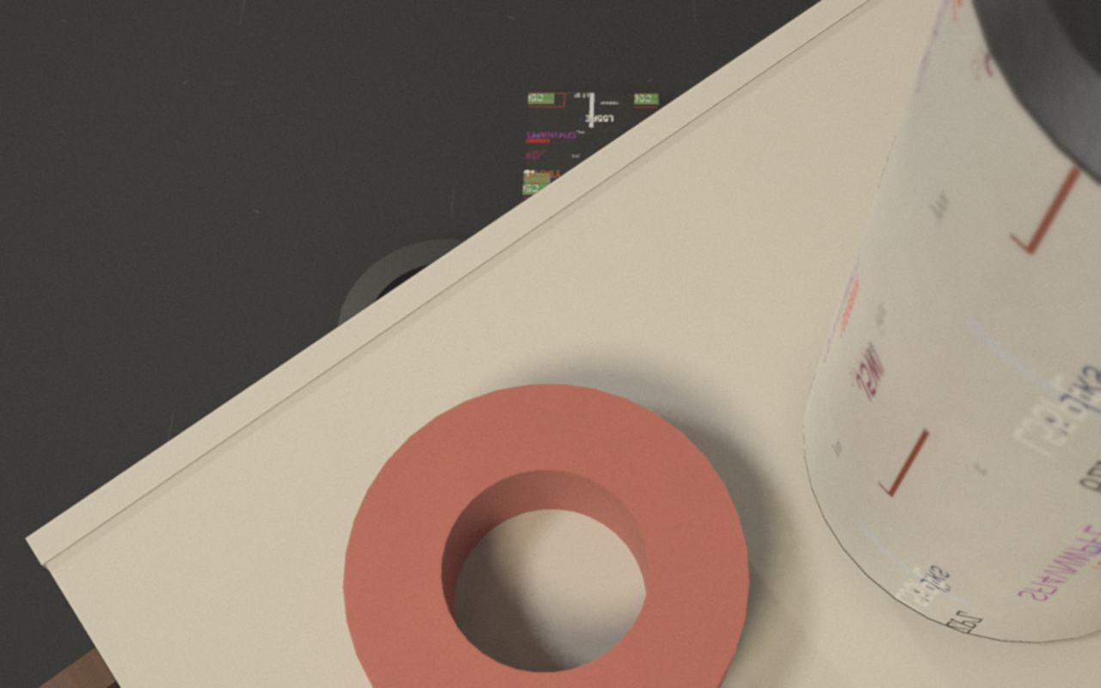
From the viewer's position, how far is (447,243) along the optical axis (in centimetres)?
66.8

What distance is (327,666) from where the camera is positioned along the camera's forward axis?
0.210 m

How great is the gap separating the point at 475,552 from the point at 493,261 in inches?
2.25

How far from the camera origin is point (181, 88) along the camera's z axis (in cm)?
75.1

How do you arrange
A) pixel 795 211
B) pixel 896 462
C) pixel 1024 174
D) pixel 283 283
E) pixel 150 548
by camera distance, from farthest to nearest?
pixel 283 283
pixel 795 211
pixel 150 548
pixel 896 462
pixel 1024 174

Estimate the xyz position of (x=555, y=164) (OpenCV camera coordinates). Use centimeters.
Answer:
(0.3, -9.6, 68.1)

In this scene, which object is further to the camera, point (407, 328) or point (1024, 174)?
point (407, 328)

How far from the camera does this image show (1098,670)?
20.4 cm

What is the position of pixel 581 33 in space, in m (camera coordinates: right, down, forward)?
(0.019, -0.184, 0.757)

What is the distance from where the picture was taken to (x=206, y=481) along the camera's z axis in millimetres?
225

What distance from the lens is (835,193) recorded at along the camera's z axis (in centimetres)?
24.6

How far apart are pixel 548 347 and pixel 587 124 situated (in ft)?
1.554

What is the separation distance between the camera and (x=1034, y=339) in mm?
129

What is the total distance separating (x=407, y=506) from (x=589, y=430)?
0.031 meters

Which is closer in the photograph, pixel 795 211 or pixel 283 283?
pixel 795 211

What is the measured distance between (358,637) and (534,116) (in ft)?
1.742

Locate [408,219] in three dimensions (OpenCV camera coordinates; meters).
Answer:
(-0.078, -0.068, 0.704)

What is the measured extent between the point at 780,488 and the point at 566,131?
0.492 metres

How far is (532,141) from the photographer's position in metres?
0.688

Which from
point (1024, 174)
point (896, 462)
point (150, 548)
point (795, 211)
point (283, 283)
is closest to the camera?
point (1024, 174)

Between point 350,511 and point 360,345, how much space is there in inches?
1.26

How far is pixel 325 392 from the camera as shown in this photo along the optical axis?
23.2 centimetres

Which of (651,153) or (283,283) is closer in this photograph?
(651,153)
